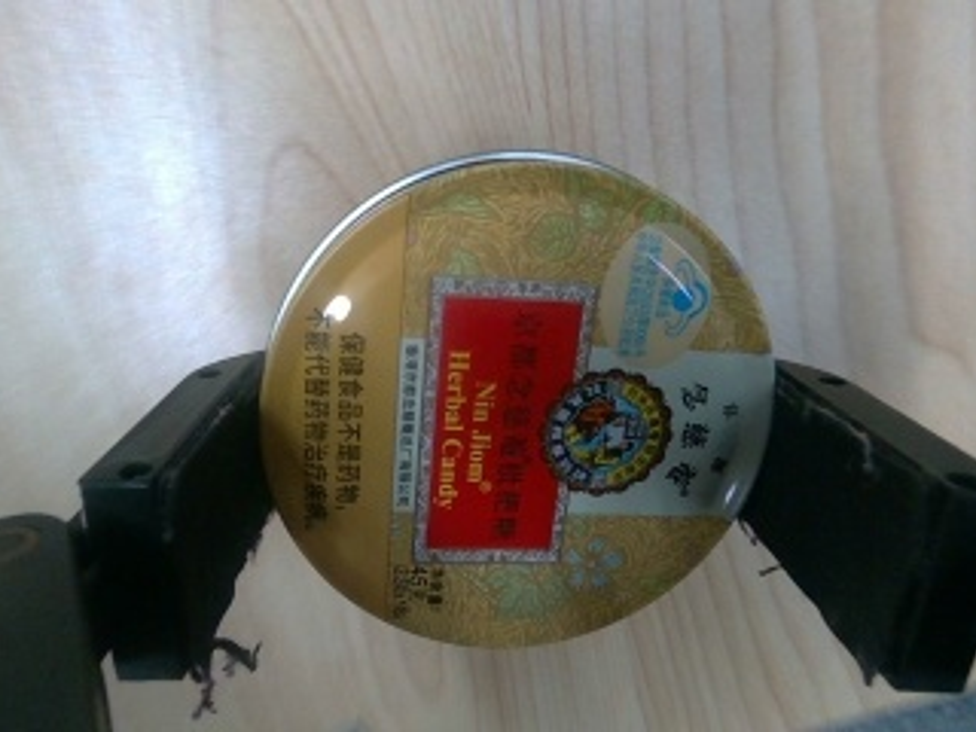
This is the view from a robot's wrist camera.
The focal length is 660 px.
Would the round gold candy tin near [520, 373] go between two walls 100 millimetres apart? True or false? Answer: true
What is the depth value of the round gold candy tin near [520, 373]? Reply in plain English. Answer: The camera is separated from the round gold candy tin near [520, 373] by 3.2 inches.
